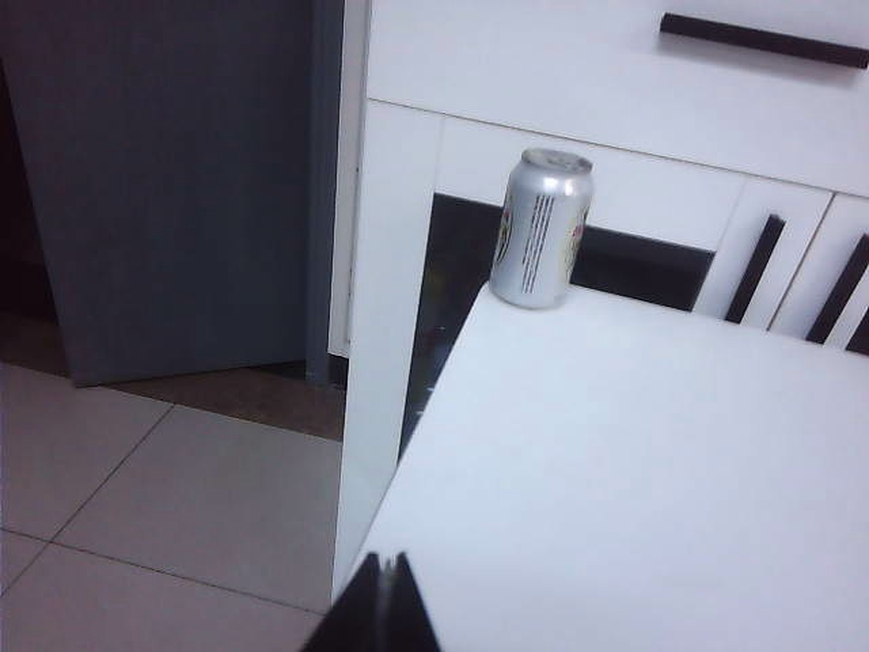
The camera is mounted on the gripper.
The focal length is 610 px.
What's the lateral misalignment of the can located at (542, 228) relative to the jaws? right by 7.7 centimeters
If the hand keeps moving straight where it points, how far until the fingertips are level with the can located at (542, 228)? about 37.3 centimeters
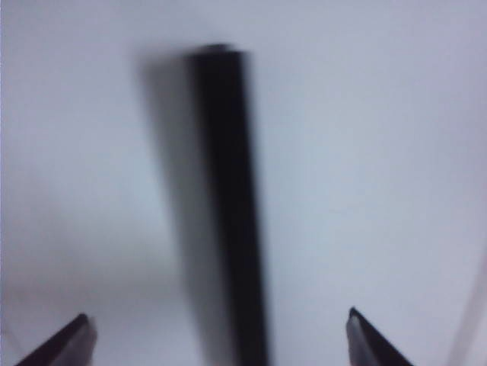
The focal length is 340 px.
If the hand keeps moving straight where it points, how far until the fingertips are level with the handle located at (227, 205)? about 2.2 centimeters
